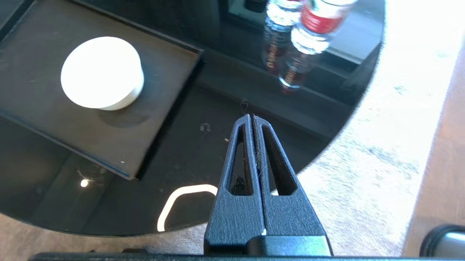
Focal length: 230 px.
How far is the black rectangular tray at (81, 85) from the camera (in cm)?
42.2
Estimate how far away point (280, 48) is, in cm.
43.7
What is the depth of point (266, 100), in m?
0.410
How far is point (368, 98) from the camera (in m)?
0.902
